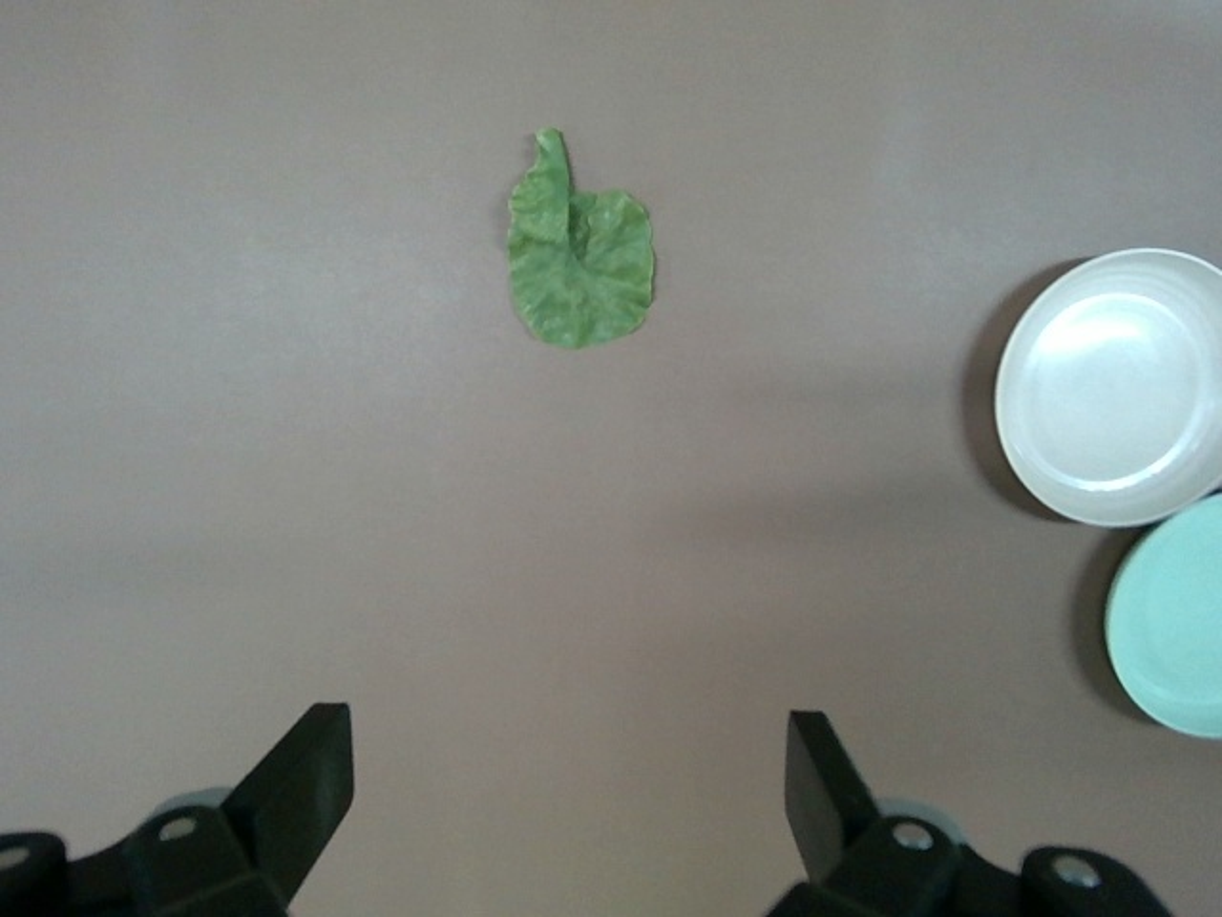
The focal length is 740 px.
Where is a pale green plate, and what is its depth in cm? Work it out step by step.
Location: (1175, 621)
Edge pixels: (1162, 524), (1162, 725)
Size in pixels = 725 - 524 = 201 px
True size ~ 16.1 cm
Distance from the camera = focal length * true size / size in pixels = 740 * 16.1 / 201 = 59.3 cm
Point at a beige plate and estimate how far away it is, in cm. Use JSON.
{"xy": [1117, 388], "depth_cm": 53.7}
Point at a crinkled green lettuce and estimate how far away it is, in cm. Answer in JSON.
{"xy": [579, 256], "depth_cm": 52.7}
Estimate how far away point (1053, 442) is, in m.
0.54
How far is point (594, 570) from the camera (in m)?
0.56
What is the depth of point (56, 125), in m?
0.51
